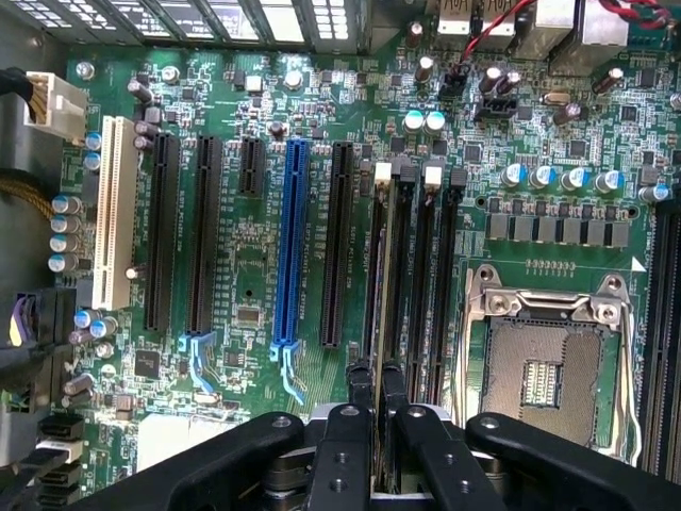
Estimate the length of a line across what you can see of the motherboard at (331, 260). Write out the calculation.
Physical size ~ 27.3 cm
Edges: (62, 272), (652, 247)
Size in the image = sqrt((652 - 62)**2 + (272 - 247)**2) = 591 px
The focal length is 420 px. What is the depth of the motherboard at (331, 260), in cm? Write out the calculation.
Depth = focal length * physical size / size in the image = 420 * 27.3 / 591 = 19.4 cm
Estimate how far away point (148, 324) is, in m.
0.19
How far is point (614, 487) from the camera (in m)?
0.08
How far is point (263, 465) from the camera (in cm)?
9.5
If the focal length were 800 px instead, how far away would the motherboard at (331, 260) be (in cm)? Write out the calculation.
Depth = focal length * physical size / size in the image = 800 * 27.3 / 591 = 37.0 cm
